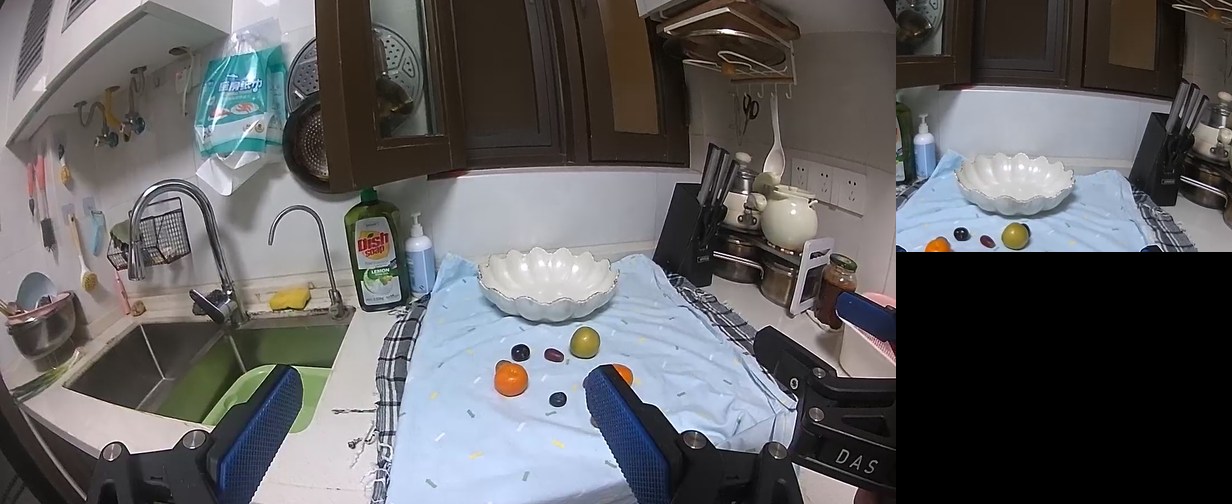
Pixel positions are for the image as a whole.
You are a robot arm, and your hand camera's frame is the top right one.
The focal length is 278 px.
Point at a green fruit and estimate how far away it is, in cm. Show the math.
Position in the image: (1016, 235)
Endpoints: (1001, 236), (1030, 236)
Apparent size = 1030 - 1001 = 29 px
Real size: about 5.1 cm
Distance from the camera = focal length * real size / apparent size = 278 * 5.1 / 29 = 48.9 cm
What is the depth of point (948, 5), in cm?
62.0
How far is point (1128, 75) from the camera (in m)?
0.799
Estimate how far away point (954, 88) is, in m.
0.742
